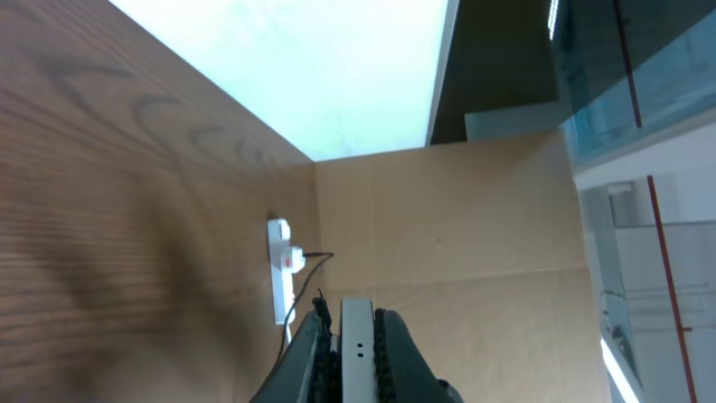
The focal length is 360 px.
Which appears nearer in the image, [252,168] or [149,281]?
[149,281]

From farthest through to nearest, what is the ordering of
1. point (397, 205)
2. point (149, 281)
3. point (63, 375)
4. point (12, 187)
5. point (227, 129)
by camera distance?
point (397, 205) → point (227, 129) → point (149, 281) → point (63, 375) → point (12, 187)

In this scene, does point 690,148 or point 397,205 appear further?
point 690,148

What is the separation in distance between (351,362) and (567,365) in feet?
3.88

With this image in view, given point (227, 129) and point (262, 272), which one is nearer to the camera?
point (227, 129)

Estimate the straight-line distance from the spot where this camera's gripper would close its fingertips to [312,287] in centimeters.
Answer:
94.9

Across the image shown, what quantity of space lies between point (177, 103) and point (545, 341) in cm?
107.7

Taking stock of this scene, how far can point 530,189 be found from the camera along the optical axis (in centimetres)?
107.0

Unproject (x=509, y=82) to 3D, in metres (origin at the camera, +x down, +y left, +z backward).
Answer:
(-0.343, -0.426, -1.037)

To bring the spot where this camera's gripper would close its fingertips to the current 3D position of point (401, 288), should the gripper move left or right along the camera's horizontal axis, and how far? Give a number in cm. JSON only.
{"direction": "right", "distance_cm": 12.4}

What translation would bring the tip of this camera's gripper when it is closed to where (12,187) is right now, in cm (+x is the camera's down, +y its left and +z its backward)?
(-4.4, 24.9, -16.3)

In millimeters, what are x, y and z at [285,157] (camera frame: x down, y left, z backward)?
(-111, 187, -909)

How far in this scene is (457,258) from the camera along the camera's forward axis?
1.09 meters

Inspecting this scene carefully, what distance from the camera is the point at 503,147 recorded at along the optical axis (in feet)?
3.61

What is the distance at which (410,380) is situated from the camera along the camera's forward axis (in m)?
0.06

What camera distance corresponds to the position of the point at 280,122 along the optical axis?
0.76 metres

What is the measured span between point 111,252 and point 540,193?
3.462ft

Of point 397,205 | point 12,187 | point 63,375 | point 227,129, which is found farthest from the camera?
point 397,205

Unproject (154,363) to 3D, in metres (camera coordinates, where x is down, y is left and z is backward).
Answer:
(0.169, 0.216, -0.377)

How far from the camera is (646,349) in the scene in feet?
9.30

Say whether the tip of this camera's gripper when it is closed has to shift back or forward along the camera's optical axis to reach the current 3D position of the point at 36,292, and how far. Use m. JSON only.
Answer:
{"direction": "forward", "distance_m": 0.172}

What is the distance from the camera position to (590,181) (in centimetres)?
304.3

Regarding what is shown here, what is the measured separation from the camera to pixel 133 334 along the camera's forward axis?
35.4 centimetres

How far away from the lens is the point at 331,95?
634 mm

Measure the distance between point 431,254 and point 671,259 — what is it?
273.1cm

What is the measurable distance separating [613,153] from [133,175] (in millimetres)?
2946

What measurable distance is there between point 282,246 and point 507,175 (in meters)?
0.72
